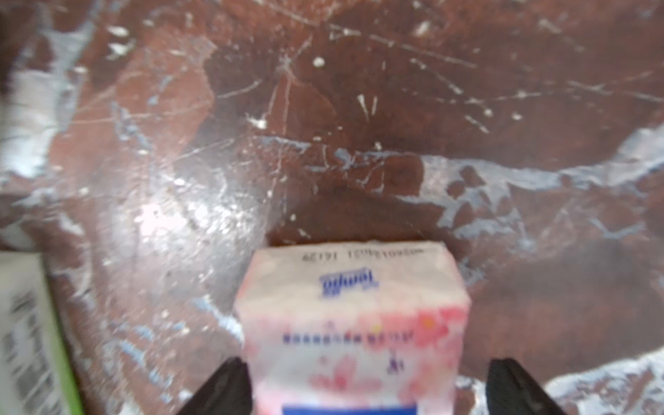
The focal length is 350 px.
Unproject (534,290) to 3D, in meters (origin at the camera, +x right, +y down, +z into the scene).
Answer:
(0.065, 0.025, 0.110)

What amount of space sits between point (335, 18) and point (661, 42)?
81 mm

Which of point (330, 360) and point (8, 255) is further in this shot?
point (8, 255)

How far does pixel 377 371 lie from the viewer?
0.09 meters

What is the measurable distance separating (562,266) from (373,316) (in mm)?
68

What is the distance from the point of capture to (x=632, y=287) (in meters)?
0.11

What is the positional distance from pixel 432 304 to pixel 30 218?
0.355 ft

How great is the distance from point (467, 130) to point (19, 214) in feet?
0.40

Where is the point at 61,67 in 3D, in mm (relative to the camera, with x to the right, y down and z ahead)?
(-63, -31, 87)

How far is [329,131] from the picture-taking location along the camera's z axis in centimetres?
9.1

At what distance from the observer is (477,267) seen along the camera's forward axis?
107 millimetres

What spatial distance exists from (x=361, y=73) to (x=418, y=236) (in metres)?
0.05

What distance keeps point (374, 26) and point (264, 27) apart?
1.00 inches

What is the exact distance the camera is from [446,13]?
77 mm

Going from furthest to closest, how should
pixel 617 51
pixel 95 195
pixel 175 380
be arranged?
pixel 175 380 → pixel 95 195 → pixel 617 51

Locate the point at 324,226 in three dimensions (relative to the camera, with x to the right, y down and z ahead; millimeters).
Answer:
(-2, 5, 103)

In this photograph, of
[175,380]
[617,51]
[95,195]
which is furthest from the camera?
[175,380]

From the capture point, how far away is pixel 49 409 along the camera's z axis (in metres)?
0.12

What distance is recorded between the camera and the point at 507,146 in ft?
0.29

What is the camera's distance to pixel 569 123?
8.6 centimetres

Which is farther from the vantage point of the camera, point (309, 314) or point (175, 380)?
point (175, 380)

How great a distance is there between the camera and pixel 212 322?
0.392 feet
